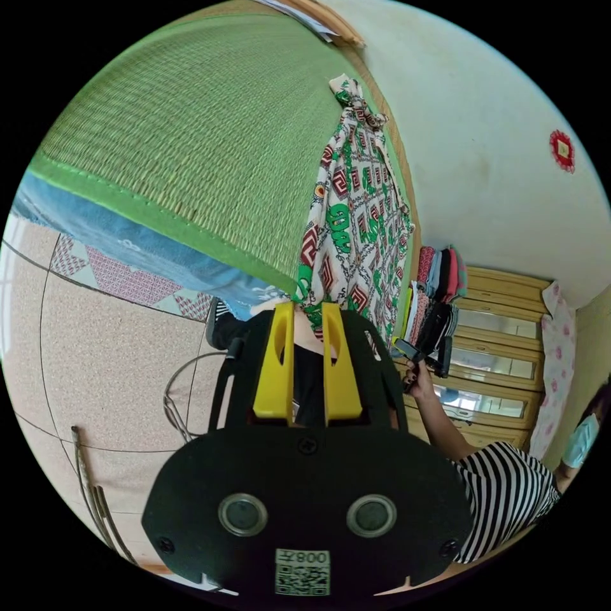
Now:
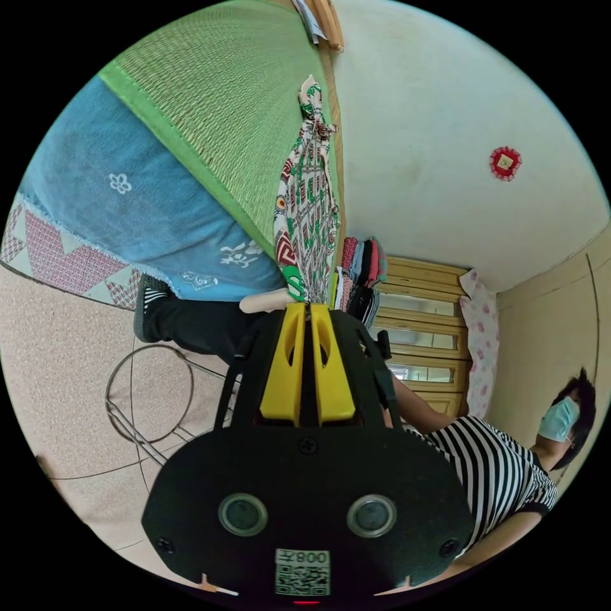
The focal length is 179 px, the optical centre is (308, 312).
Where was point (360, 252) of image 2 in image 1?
[438, 263]
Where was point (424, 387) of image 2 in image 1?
[493, 421]
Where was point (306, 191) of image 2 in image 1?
[361, 179]
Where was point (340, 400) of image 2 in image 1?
moved
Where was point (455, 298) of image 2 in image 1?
[537, 317]
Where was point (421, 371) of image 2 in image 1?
[494, 402]
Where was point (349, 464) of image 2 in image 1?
on the gripper
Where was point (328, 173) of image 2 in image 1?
[389, 167]
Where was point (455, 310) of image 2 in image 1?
[537, 331]
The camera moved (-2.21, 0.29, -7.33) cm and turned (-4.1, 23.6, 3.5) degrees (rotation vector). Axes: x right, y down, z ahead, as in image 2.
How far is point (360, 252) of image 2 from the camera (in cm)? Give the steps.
Match in image 1: (438, 263)
Lens distortion: too large to triangulate
Estimated depth ≈ 150.9 cm
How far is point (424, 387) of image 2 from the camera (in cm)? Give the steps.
Match in image 1: (493, 421)
Lens distortion: too large to triangulate
Estimated depth ≈ 162.7 cm
